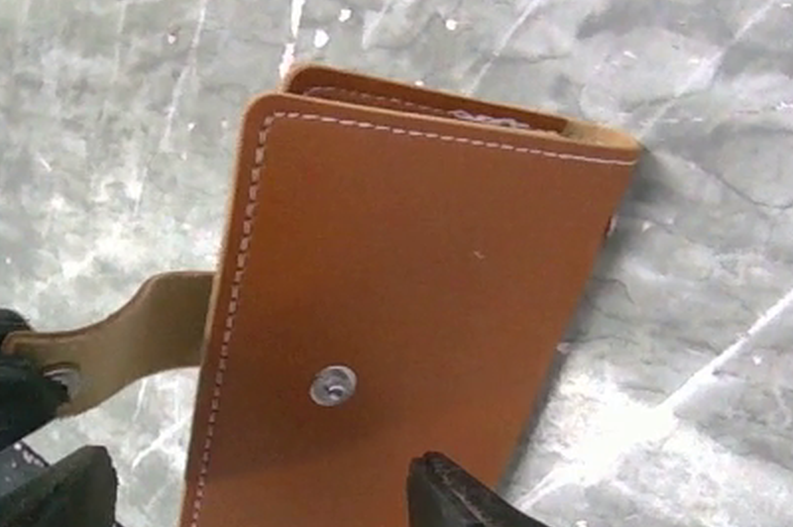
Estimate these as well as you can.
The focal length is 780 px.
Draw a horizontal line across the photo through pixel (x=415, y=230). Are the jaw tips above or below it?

below

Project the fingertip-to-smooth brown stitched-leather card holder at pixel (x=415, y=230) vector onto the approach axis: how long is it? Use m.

0.024

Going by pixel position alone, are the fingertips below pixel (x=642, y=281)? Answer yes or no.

yes

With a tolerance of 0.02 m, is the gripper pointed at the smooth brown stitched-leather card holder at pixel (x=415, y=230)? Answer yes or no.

no

